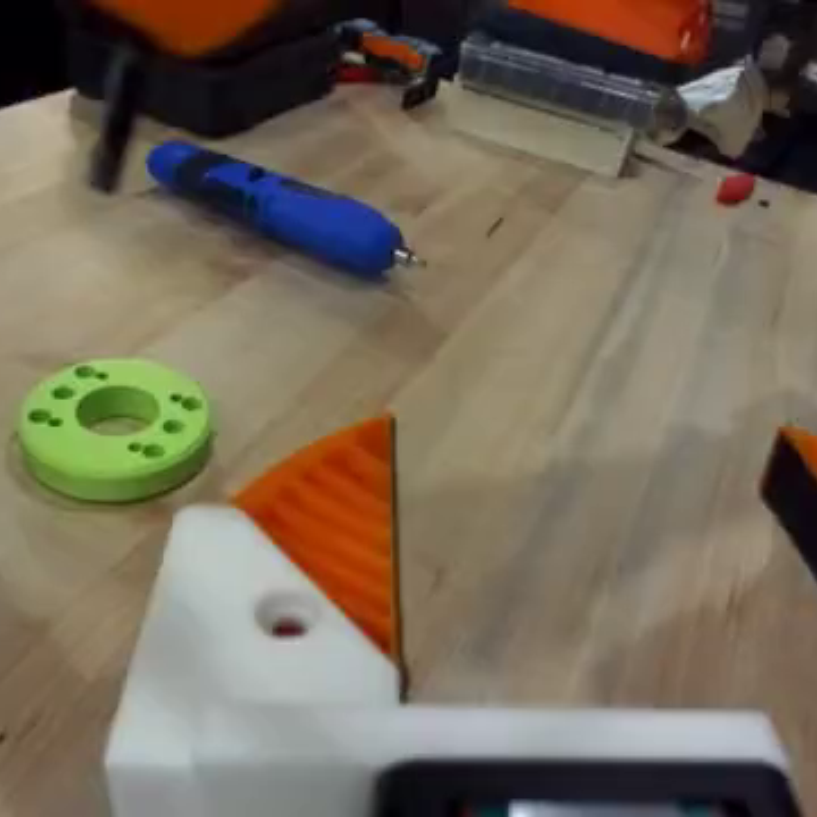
teleop here, will the lime green round disc fit between the pads at 3.4 cm open?
Answer: no
Guess how far the lime green round disc is from the lens.
Answer: 40.9 cm
